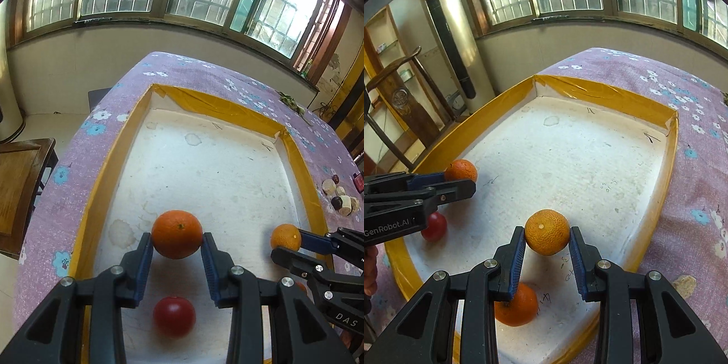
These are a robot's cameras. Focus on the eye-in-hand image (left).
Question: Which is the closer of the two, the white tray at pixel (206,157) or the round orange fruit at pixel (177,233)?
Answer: The round orange fruit

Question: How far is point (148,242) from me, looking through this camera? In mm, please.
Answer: 104 millimetres

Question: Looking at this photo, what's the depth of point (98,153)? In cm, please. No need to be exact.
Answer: 16 centimetres

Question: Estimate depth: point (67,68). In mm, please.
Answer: 897 millimetres

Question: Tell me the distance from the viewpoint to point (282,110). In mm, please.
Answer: 418 millimetres

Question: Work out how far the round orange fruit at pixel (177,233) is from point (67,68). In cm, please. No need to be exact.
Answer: 152 centimetres

